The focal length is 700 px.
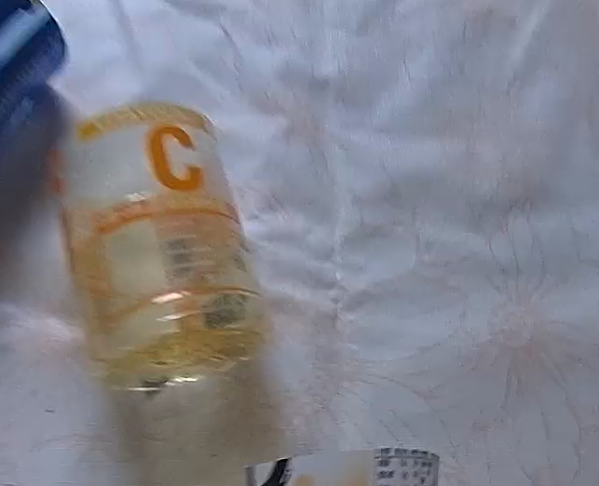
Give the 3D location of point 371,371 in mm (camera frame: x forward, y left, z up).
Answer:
(241, -25, -45)

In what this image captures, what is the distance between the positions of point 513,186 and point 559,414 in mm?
98

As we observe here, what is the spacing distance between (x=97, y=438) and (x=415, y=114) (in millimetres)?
185

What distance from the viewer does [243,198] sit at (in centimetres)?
26.7

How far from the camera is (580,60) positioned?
12.74 inches

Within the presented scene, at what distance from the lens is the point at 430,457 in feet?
0.59

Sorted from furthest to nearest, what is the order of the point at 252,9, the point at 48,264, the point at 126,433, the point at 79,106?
the point at 252,9, the point at 79,106, the point at 48,264, the point at 126,433

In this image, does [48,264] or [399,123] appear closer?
[48,264]

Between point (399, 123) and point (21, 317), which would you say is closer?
point (21, 317)

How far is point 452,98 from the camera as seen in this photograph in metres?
0.30

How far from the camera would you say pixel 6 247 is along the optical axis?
251mm

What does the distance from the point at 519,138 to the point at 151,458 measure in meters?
0.20

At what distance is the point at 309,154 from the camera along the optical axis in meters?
0.28

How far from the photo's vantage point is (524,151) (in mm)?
293

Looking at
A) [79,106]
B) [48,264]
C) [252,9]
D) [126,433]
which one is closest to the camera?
[126,433]

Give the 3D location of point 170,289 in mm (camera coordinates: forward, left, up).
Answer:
(194, 36, -13)

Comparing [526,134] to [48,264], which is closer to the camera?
[48,264]

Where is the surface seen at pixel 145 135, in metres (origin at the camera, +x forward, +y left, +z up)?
(0.209, 0.047, 0.034)

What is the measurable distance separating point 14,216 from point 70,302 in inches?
1.78

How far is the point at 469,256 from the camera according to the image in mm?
267

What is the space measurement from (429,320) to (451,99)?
0.11 metres

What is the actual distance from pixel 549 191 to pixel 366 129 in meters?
0.08

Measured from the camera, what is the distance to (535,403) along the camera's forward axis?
24.1cm
